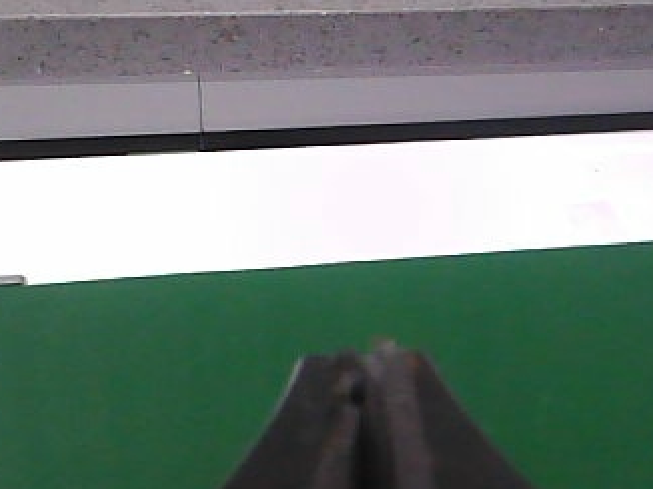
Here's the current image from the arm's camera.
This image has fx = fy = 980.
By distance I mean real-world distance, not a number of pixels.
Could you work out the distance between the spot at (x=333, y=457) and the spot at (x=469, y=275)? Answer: Approximately 13.6 inches.
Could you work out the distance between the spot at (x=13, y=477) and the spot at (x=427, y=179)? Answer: Approximately 12.9 inches.
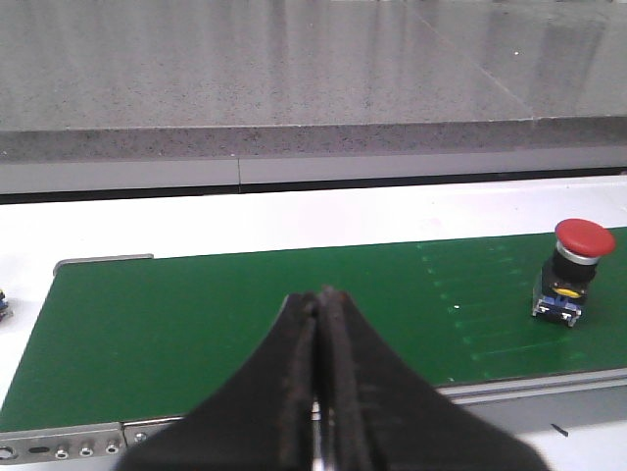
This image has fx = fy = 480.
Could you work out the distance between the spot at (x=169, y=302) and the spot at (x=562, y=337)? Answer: Approximately 11.6 inches.
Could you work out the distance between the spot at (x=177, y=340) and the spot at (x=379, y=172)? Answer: Approximately 14.6 inches.
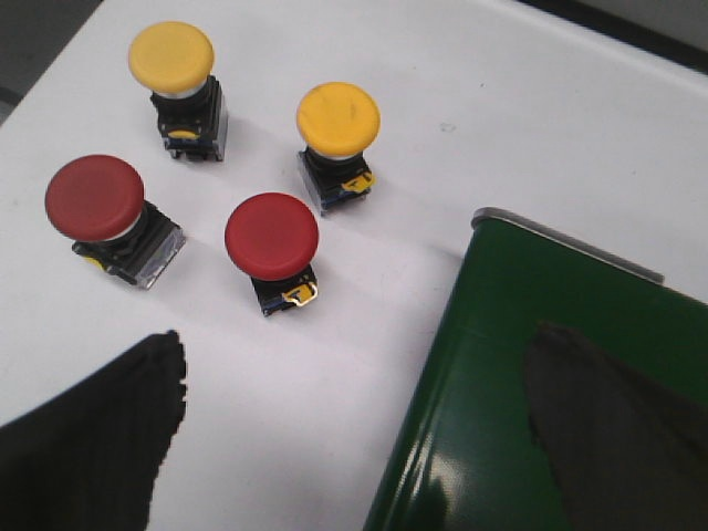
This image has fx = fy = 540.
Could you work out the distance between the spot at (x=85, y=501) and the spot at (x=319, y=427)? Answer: Approximately 7.9 inches.
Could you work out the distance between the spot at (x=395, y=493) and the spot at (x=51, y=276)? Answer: Approximately 8.1 inches.
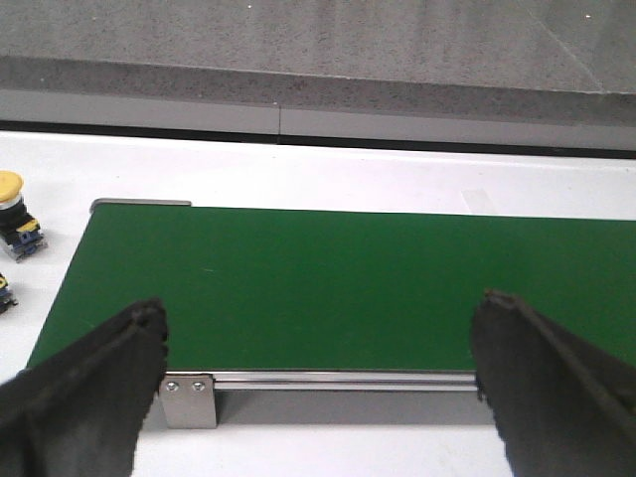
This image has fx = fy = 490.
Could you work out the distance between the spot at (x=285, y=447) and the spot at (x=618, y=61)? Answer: Approximately 24.6 inches.
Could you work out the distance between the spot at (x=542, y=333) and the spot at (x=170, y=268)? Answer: Approximately 12.2 inches.
